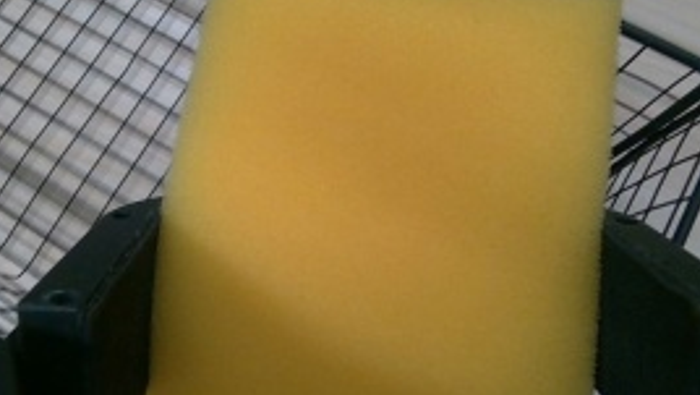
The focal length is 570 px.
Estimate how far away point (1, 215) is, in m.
0.212
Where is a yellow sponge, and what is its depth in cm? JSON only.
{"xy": [382, 257], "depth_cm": 8.5}
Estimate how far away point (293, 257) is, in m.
0.086
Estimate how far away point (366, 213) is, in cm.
8.6
